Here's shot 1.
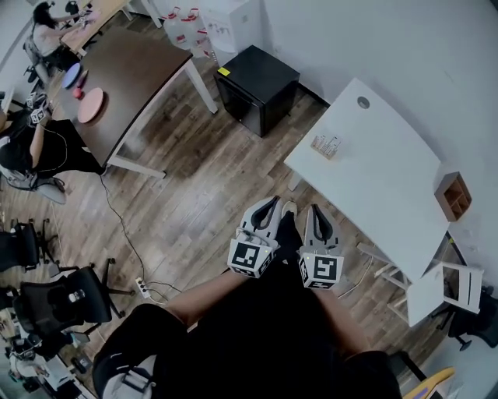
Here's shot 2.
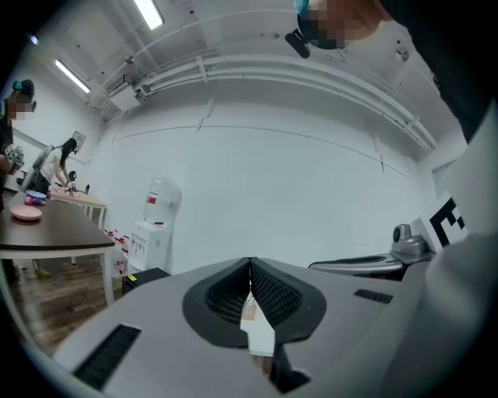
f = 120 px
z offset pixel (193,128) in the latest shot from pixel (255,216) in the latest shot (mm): 275
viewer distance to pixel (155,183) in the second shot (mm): 941
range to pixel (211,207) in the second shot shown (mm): 1108
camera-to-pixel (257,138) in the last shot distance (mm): 1207
